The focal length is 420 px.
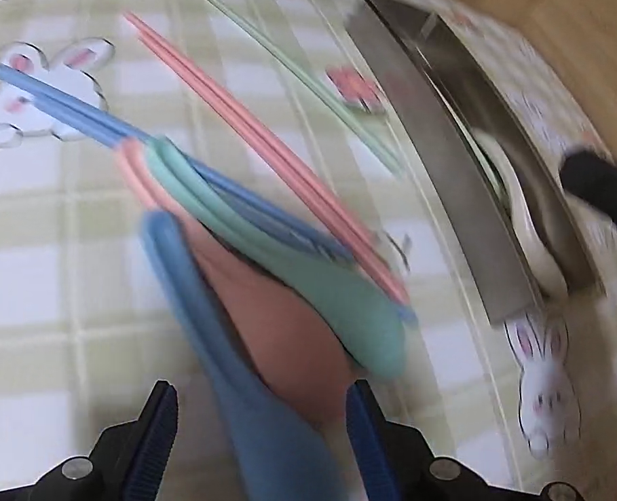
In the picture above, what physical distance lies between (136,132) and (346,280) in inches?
4.80

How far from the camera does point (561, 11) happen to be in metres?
0.542

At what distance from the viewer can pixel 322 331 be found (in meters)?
0.160

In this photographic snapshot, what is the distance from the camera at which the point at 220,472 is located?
13.6 cm

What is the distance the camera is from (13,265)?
0.139 m

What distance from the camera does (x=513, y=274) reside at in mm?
205

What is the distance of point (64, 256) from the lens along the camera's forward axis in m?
0.150

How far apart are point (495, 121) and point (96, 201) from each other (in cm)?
28.9

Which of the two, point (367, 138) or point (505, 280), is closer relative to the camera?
point (505, 280)

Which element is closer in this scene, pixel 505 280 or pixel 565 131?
pixel 505 280

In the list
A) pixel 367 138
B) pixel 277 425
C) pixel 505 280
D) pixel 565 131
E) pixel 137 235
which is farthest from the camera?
pixel 565 131

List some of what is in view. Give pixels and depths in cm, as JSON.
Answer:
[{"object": "blue spoon", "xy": [262, 428], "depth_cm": 13.6}, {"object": "pink spoon", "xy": [296, 332], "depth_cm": 15.6}]

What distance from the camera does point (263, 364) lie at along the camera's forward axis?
15.1 cm

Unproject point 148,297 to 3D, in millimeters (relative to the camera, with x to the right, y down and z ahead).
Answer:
(-64, 18, 157)

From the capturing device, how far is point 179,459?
0.132 m

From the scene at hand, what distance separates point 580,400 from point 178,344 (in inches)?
10.35

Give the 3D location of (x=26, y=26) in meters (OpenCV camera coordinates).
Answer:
(-0.182, -0.157, 0.203)

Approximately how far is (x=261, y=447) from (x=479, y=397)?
12.6cm
